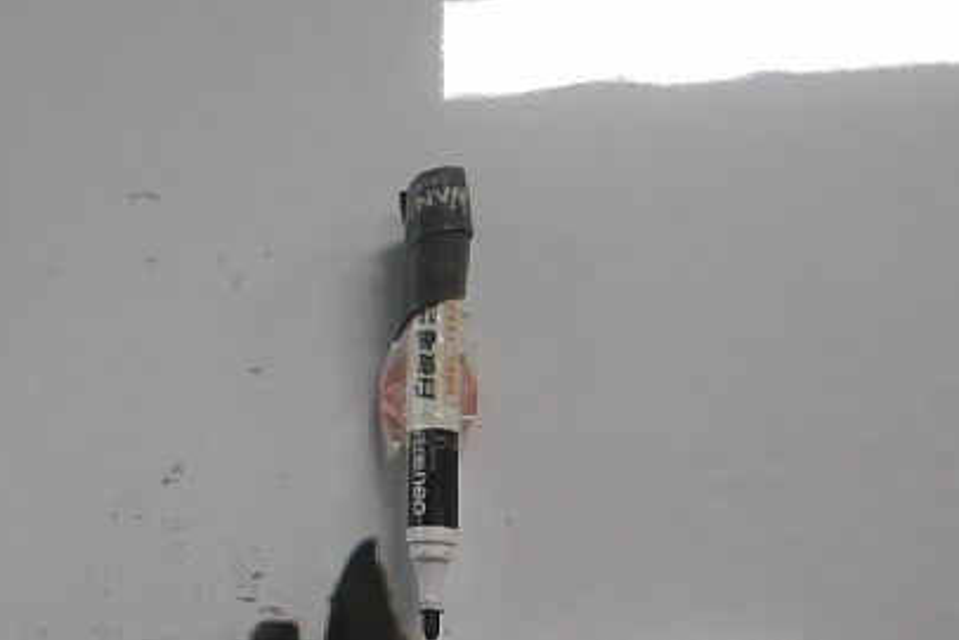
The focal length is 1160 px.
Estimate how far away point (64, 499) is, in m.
0.35
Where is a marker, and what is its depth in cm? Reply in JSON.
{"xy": [433, 206], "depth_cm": 33.7}
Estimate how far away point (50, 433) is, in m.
0.35
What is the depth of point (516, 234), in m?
0.37
